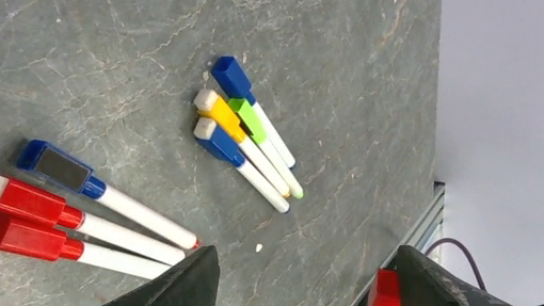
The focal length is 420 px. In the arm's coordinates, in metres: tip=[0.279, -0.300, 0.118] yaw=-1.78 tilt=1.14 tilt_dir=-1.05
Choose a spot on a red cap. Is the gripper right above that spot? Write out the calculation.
Red cap: at (14, 235)
Spot straight below the gripper: (126, 212)
Error right in the picture ≈ -0.051 m
Error up in the picture ≈ 0.004 m
Picture right, in the arm's axes = (cos(yaw), sin(yaw)) = (cos(-1.78), sin(-1.78)) = (-0.208, -0.978)
Picture up, in the arm's axes = (-sin(yaw), cos(yaw)) = (0.978, -0.208)
Move = error right · picture right + error up · picture up = -0.051 · (-0.208, -0.978) + 0.004 · (0.978, -0.208) = (0.015, 0.049) m
Goal = tip + move = (0.279, -0.300) + (0.015, 0.049) = (0.294, -0.251) m
Distance to move = √(0.015² + 0.049²) = 0.051 m
Lined up (within 0.02 m)? 0.051 ≥ 0.02, so no
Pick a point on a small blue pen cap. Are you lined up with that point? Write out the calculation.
Small blue pen cap: at (227, 71)
Spot straight below the gripper: (126, 212)
Error right in the picture ≈ 0.068 m
Error up in the picture ≈ 0.069 m
Picture right, in the arm's axes = (cos(yaw), sin(yaw)) = (cos(-1.78), sin(-1.78)) = (-0.208, -0.978)
Picture up, in the arm's axes = (-sin(yaw), cos(yaw)) = (0.978, -0.208)
Move = error right · picture right + error up · picture up = 0.068 · (-0.208, -0.978) + 0.069 · (0.978, -0.208) = (0.053, -0.081) m
Goal = tip + move = (0.279, -0.300) + (0.053, -0.081) = (0.332, -0.381) m
Distance to move = √(0.053² + (-0.081)²) = 0.097 m
Lined up (within 0.02 m)? 0.097 ≥ 0.02, so no
